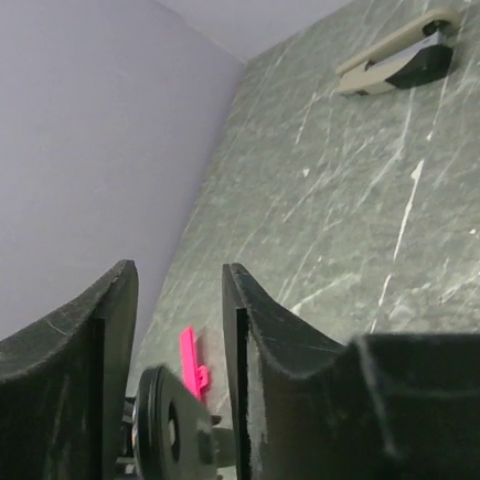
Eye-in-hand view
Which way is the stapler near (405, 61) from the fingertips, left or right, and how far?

Should be 212 mm to the right.

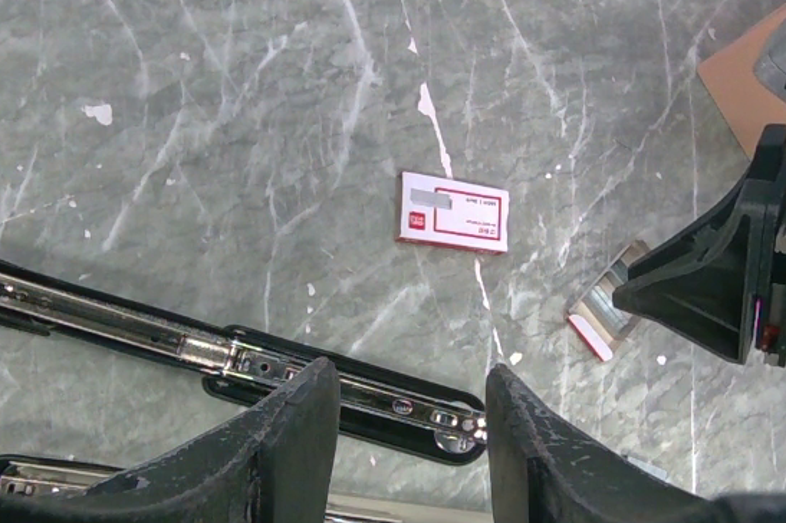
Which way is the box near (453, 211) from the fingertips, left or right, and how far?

Should be 14 mm to the right.

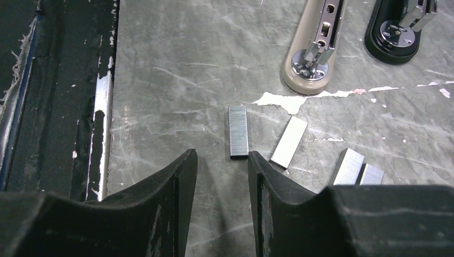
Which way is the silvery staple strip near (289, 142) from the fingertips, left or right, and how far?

Should be 44 mm to the right.

